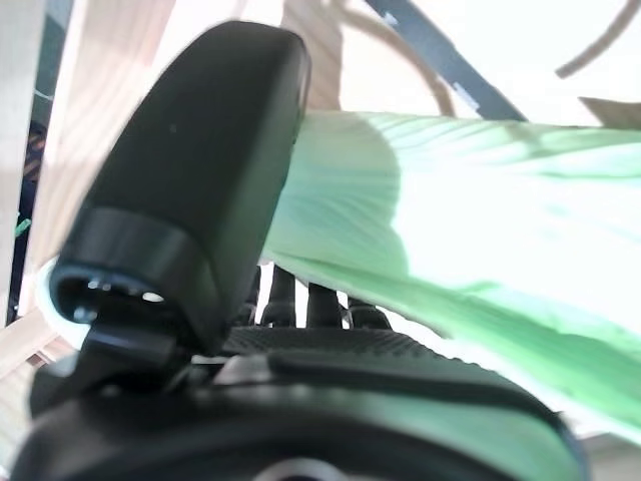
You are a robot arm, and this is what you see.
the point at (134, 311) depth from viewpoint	5.6 cm
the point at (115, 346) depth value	5.4 cm
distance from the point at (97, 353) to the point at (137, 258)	1.9 cm
